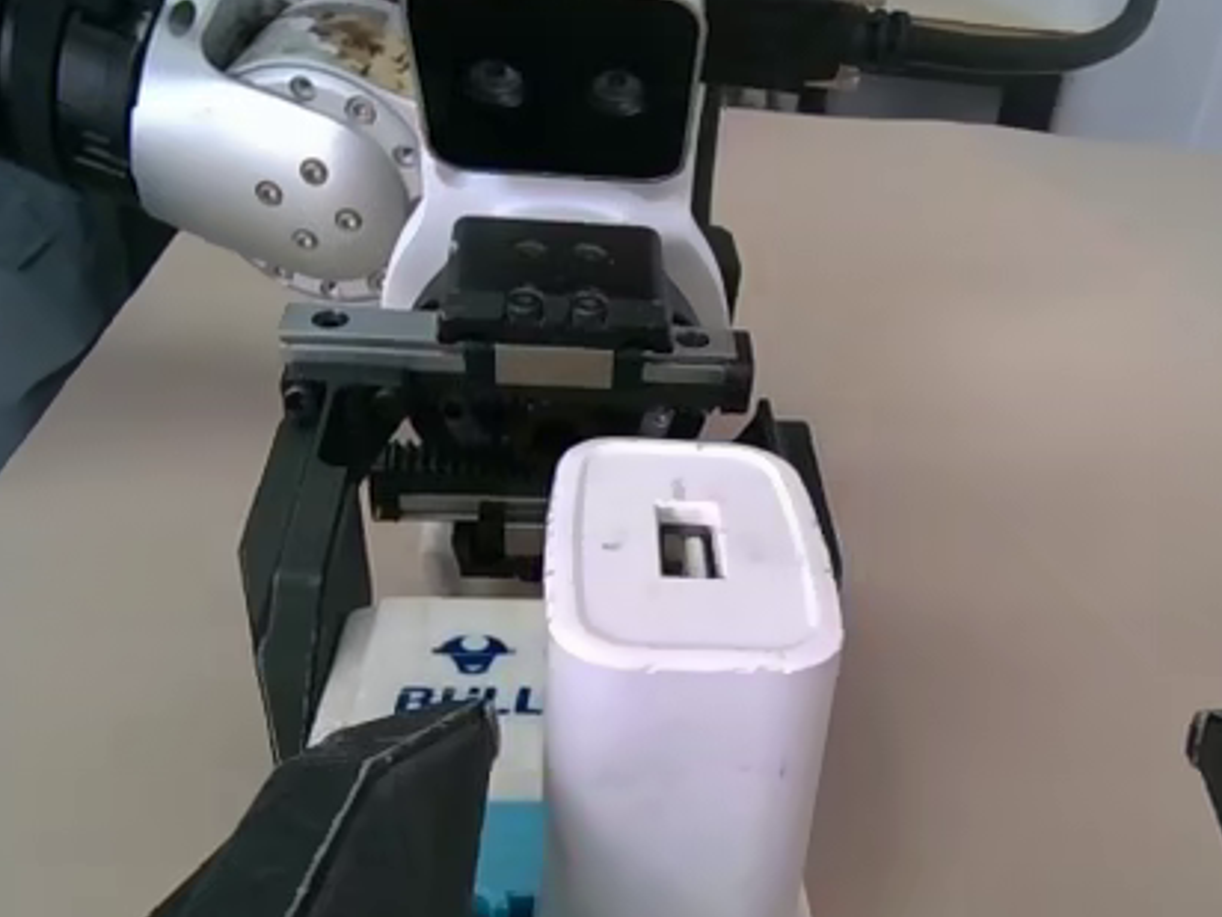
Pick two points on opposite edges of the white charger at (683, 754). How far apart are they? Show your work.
Physical size ≈ 2.2 cm
Edges: (548, 751), (821, 758)
Size in pixels = √((821 - 548)² + (758 - 751)²) = 273 px
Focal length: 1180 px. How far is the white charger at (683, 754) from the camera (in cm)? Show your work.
Distance = focal length · physical size / size in pixels = 1180 · 2.2 / 273 = 9.5 cm
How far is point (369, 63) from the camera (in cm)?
24.2
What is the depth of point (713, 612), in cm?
9.2
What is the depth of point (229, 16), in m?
0.236
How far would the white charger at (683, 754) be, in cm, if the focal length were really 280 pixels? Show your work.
Distance = focal length · physical size / size in pixels = 280 · 2.2 / 273 = 2.3 cm
